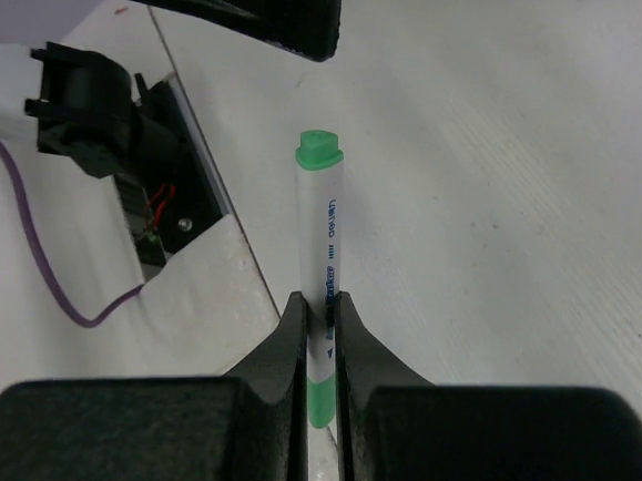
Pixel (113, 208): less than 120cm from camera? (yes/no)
yes
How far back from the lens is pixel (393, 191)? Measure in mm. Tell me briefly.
Along the camera's viewing axis, pixel (393, 191) is 356mm out.
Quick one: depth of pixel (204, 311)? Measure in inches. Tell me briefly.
In camera coordinates, pixel (204, 311) has a depth of 16.0in.
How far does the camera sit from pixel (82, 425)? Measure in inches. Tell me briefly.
The z-distance from the camera to pixel (82, 425) is 1.3in.
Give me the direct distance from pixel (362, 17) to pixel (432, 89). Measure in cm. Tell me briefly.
The 3D distance between pixel (362, 17) and pixel (432, 89) comes to 11.1cm.
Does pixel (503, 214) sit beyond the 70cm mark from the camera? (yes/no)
no
